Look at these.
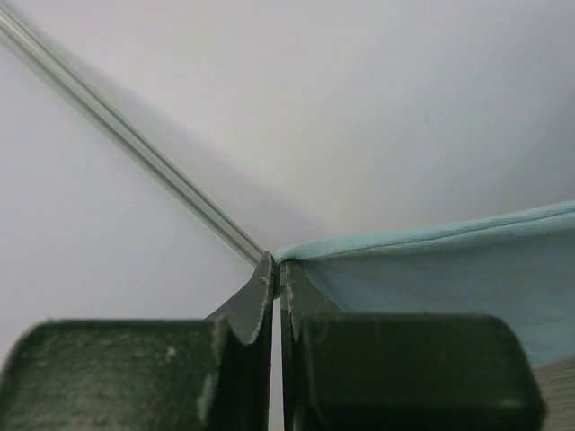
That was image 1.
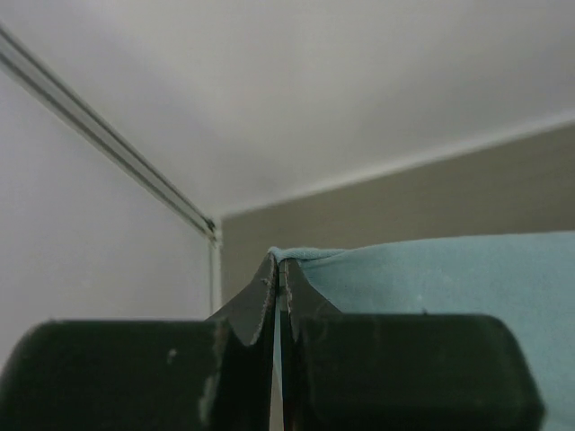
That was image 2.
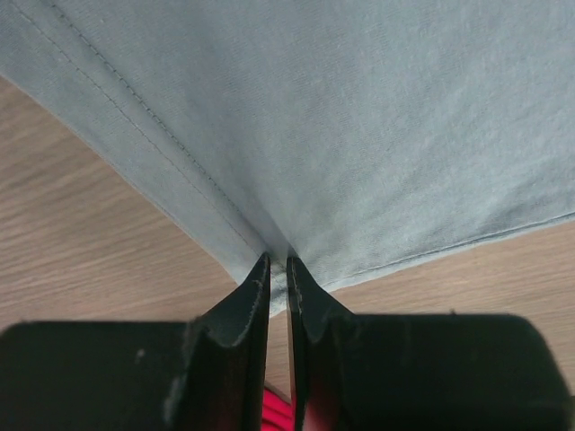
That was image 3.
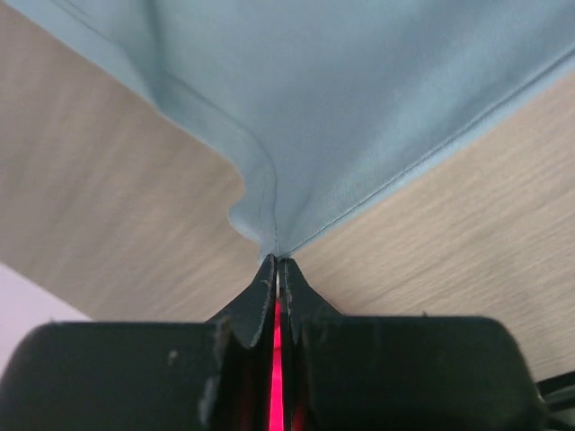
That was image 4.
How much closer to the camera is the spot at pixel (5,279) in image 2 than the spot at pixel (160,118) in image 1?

0.210 metres.

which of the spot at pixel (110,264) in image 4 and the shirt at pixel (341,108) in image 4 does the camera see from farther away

The spot at pixel (110,264) in image 4.

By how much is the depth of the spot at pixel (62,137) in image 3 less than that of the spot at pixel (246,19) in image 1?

0.353 metres.

